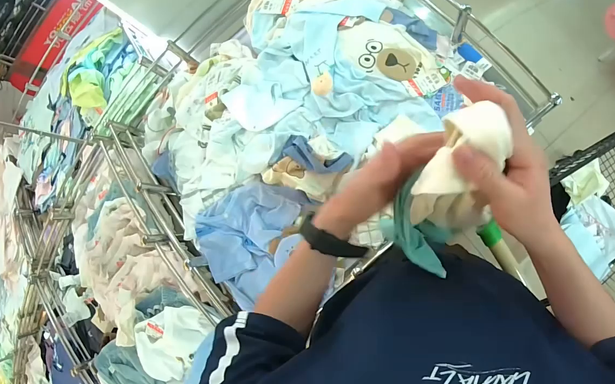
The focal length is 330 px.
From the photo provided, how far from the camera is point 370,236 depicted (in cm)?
66.6

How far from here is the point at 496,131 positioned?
0.21 metres

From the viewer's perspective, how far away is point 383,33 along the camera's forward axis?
65.5cm

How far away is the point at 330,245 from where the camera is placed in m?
0.36

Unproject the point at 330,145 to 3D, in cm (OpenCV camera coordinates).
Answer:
(4.4, -9.2, 65.6)

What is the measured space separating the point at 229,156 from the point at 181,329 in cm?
39.3

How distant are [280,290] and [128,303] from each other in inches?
22.00

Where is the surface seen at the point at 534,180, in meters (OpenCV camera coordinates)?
(0.170, -0.015, 0.213)

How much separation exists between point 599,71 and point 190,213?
2.06m

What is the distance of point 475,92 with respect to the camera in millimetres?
250

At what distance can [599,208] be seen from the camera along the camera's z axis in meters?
0.79

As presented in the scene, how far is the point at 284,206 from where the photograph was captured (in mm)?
687

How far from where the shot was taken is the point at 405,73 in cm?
64.6

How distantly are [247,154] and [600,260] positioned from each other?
43.77 inches

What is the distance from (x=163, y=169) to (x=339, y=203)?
2.021ft

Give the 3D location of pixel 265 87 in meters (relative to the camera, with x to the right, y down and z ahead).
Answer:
(-0.102, -0.234, 0.718)

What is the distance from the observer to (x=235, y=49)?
0.79 m

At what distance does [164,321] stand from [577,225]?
120.7 centimetres
